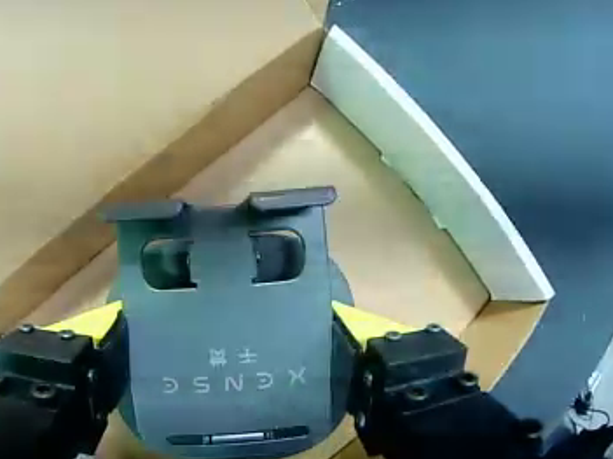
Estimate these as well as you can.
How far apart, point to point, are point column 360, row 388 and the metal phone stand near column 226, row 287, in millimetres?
Just about 43 mm.
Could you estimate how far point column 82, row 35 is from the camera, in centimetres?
It's about 7.5 cm away.
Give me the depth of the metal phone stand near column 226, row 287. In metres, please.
0.092 m, roughly.
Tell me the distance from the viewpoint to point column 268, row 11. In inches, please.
The depth is 4.0 in.
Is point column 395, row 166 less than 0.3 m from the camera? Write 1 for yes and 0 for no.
1
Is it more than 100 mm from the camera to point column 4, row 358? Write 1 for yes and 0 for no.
0
